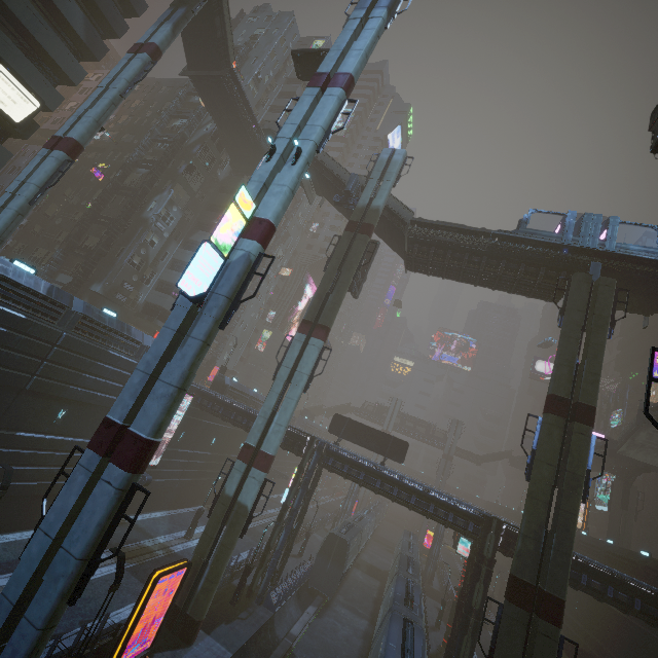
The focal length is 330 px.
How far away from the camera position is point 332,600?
3158 cm

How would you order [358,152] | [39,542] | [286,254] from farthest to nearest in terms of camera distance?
[358,152], [286,254], [39,542]

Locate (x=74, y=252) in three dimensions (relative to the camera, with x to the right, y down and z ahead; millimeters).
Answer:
(-25378, -7639, 32812)

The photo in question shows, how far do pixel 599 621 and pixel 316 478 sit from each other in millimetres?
28865

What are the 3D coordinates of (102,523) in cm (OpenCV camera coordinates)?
(-683, 587, 991)

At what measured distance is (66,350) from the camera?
65.5 ft

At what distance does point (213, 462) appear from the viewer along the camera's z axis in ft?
123

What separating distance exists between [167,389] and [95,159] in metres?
44.6

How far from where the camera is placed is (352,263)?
2438 cm

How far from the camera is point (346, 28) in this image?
17.5m

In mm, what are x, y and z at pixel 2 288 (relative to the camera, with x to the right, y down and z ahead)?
(-16650, -2071, 16781)

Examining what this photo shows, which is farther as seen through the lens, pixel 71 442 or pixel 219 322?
pixel 71 442

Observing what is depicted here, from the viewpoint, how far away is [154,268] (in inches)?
1499

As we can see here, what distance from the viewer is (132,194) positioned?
34.3 meters

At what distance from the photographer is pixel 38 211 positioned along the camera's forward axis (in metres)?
39.6

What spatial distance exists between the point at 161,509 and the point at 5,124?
111 ft

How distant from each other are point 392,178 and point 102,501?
2707cm

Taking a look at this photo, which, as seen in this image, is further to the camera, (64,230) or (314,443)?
(64,230)

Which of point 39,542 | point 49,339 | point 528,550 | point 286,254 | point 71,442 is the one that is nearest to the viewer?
point 39,542

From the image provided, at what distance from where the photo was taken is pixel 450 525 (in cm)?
2306

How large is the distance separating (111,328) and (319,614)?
94.5 ft

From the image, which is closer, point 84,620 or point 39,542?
point 39,542

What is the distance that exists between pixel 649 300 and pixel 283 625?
34.6 metres
